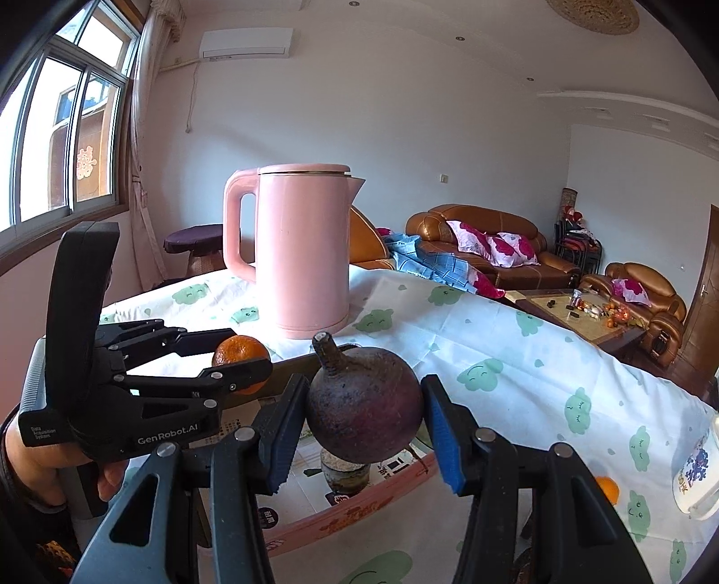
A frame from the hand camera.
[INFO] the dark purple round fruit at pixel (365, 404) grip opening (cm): 4.4
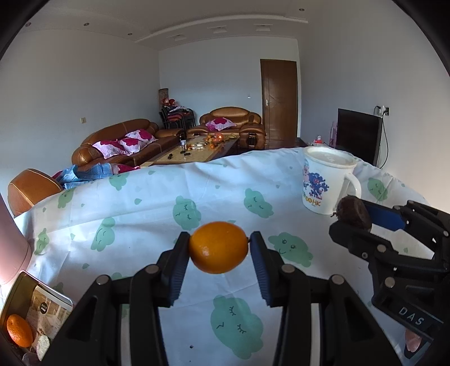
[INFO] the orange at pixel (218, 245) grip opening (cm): 3.8
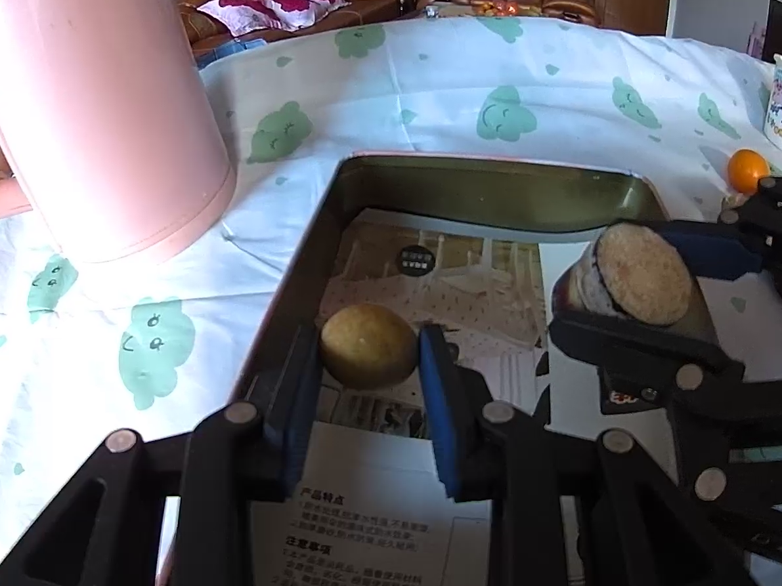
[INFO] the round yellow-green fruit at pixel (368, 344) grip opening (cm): 2.7
